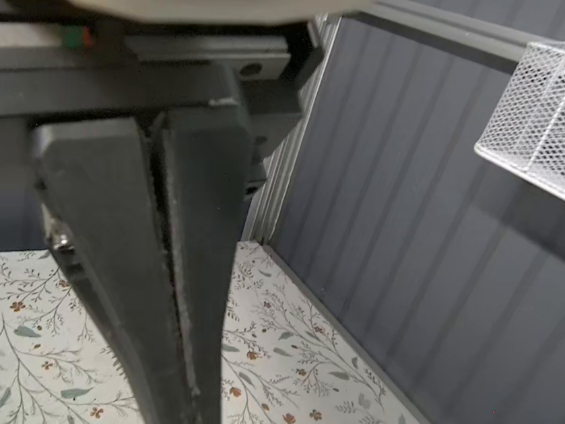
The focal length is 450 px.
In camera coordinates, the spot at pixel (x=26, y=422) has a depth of 44.4 cm.
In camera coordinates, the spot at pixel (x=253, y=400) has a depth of 57.1 cm.
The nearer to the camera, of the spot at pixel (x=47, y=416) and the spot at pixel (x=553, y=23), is the spot at pixel (x=47, y=416).
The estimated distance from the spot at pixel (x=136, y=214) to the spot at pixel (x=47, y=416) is 47.4 cm.
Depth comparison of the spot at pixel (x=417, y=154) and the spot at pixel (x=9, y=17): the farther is the spot at pixel (x=417, y=154).
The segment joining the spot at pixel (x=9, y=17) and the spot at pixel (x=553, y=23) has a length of 61.1 cm.
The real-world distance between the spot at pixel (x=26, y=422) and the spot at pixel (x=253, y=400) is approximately 26.0 cm.
